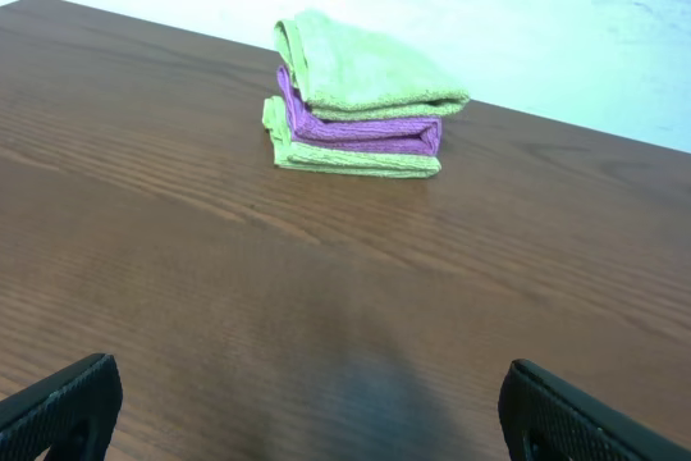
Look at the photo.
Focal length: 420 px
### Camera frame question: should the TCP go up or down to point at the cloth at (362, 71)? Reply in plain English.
Pointing the TCP at the cloth at (362, 71) means moving it in the image up.

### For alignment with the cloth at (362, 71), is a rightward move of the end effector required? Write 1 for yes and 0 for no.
1

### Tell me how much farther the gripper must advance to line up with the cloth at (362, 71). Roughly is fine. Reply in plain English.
The approach depth from the fingertips to the cloth at (362, 71) is about 32 centimeters.

